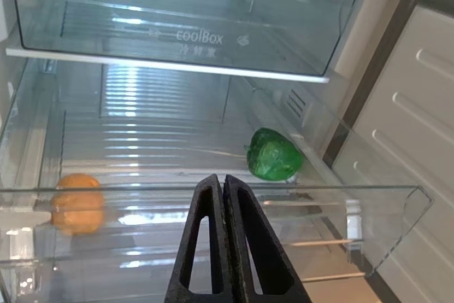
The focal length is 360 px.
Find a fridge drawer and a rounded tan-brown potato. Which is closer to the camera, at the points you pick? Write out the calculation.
Fridge drawer: at (264, 39), depth ≈ 49.9 cm
Rounded tan-brown potato: at (77, 205), depth ≈ 29.3 cm
Comparison: 29.3 < 49.9
Answer: rounded tan-brown potato
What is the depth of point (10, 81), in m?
0.46
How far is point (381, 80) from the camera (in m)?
0.46
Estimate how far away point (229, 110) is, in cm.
71.9
